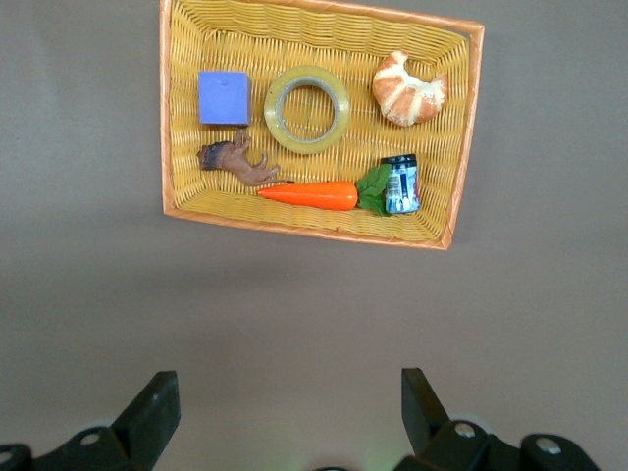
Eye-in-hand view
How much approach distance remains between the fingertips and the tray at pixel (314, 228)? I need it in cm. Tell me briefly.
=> 36.3 centimetres in the pointing direction.
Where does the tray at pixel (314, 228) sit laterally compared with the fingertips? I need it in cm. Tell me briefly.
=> Roughly 1.2 centimetres right for the tray at pixel (314, 228).
